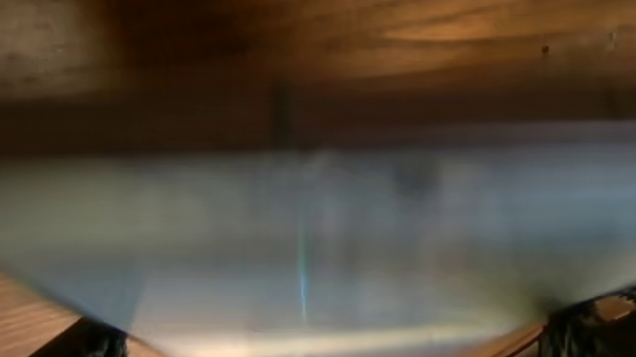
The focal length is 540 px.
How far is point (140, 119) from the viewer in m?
0.133

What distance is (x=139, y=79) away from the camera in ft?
0.415

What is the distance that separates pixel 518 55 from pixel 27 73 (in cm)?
14.6

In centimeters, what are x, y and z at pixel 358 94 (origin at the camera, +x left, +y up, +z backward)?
(-1.2, 2.6, -16.1)

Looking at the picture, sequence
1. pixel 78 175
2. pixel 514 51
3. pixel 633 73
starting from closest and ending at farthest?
pixel 78 175, pixel 514 51, pixel 633 73

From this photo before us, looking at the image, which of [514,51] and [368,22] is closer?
[368,22]

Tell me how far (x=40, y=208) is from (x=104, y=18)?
5.3 centimetres

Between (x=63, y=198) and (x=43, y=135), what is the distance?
1.9 cm

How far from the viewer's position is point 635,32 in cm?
19.6

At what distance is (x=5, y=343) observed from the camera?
0.177 metres

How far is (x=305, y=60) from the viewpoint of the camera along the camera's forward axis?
0.143m

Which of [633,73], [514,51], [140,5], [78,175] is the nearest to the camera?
[140,5]

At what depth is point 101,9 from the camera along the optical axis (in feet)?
0.363

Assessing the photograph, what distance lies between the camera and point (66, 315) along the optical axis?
180mm

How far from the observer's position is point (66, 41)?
113 millimetres

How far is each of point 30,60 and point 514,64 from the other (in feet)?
0.482

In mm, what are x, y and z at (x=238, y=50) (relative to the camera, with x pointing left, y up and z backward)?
(20, 32, -132)

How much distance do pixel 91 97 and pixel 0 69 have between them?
2.0 centimetres

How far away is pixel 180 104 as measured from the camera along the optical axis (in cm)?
13.6

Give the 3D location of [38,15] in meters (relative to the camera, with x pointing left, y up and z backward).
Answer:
(0.057, 0.033, -0.106)

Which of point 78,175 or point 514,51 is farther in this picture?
point 514,51

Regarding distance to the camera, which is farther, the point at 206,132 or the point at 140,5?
the point at 206,132

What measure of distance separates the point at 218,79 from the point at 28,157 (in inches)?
1.90
